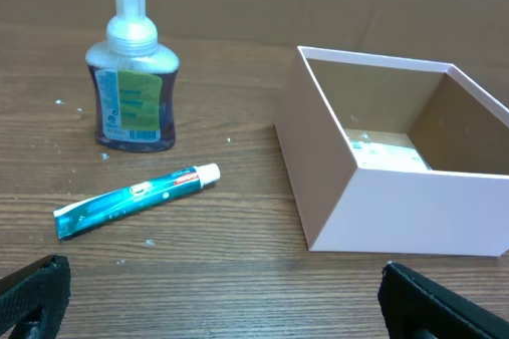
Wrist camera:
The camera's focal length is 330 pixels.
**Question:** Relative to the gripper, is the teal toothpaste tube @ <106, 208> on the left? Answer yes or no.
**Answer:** yes

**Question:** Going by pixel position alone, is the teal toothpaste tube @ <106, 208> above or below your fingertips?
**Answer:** above

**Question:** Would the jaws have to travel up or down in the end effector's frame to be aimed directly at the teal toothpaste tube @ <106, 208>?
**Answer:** down

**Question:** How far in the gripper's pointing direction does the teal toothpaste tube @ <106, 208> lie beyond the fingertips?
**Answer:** 0.154 m

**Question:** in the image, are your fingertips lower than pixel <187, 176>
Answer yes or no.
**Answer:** yes

